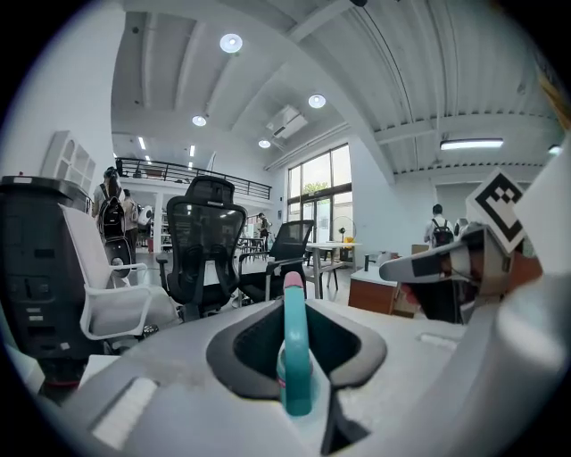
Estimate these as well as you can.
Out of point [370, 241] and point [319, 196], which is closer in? point [370, 241]
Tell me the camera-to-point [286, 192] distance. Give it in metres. 5.86 meters
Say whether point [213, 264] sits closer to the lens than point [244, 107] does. yes
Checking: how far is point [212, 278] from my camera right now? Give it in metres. 0.75 meters
